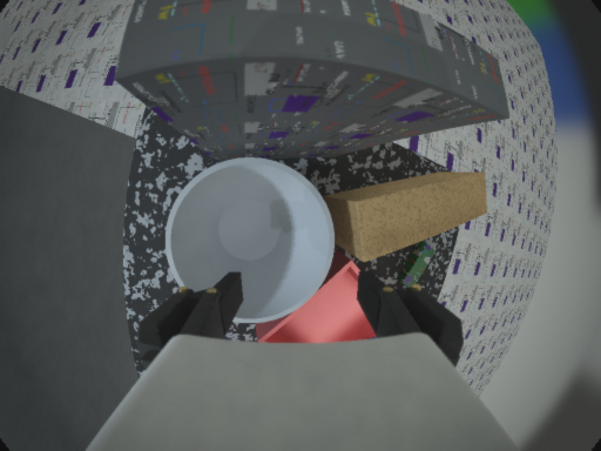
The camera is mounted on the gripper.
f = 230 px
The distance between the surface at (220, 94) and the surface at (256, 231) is 20.5 cm.
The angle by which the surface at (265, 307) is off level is 76°.
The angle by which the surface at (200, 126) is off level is 90°.
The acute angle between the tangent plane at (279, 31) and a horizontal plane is 0°.
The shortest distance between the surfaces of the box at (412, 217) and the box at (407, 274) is 4.2 cm.
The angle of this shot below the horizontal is 73°.
